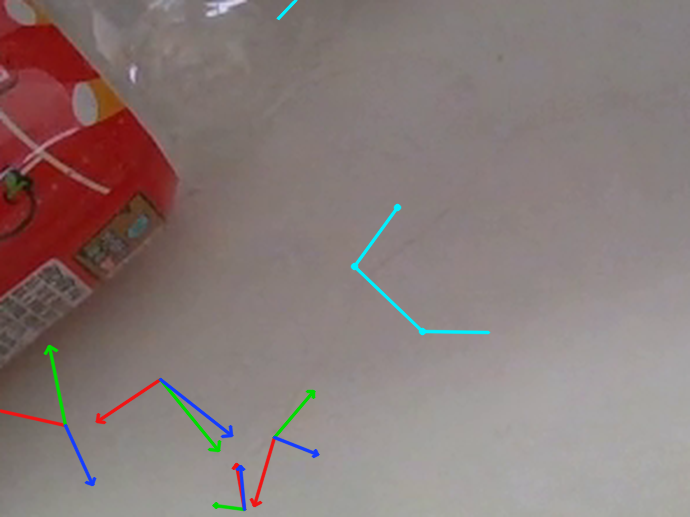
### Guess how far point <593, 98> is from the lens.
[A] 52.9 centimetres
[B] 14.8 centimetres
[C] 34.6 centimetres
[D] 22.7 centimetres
[D]

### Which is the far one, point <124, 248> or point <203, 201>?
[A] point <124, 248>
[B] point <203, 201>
[B]

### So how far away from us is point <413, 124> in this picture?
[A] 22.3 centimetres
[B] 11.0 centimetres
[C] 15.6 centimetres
[A]

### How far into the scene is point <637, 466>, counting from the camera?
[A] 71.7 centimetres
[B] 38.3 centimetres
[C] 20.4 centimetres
[C]

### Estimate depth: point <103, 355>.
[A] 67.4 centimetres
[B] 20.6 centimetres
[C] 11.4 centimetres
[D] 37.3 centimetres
[B]

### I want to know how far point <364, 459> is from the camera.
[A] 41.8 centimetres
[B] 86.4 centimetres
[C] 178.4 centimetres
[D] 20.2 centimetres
[D]

